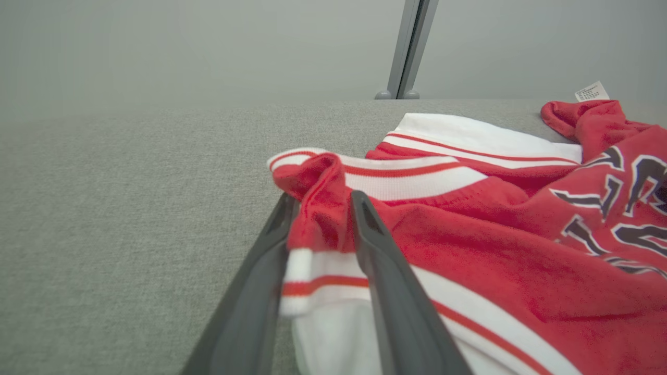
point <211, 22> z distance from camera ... 468 mm.
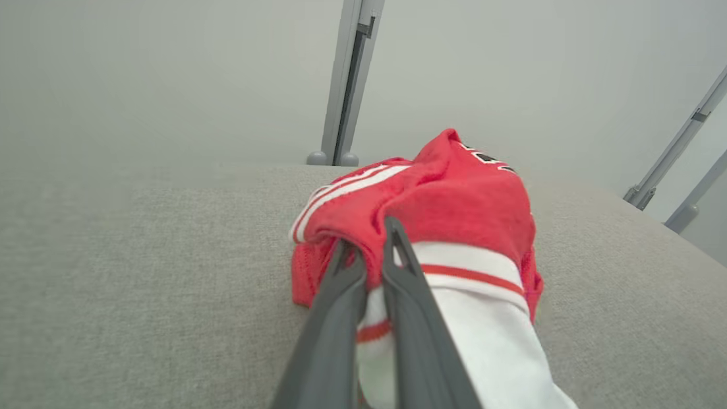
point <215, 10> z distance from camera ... 488 mm.
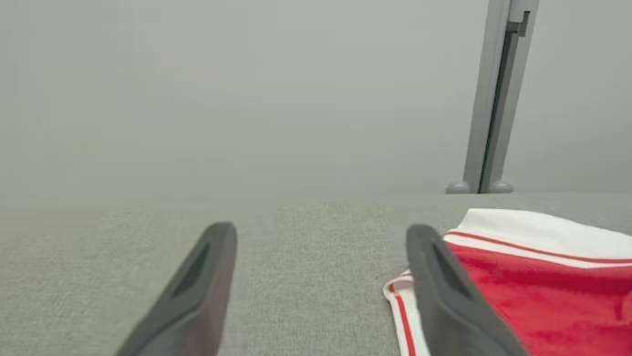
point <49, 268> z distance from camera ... 341 mm.
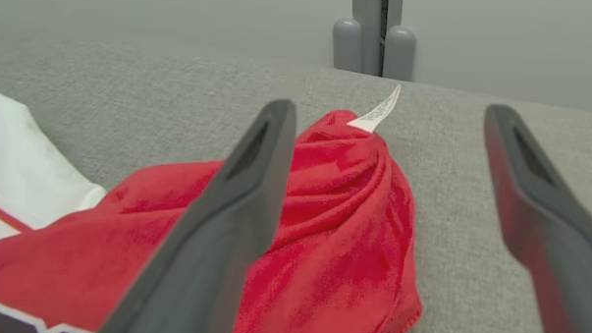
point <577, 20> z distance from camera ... 480 mm.
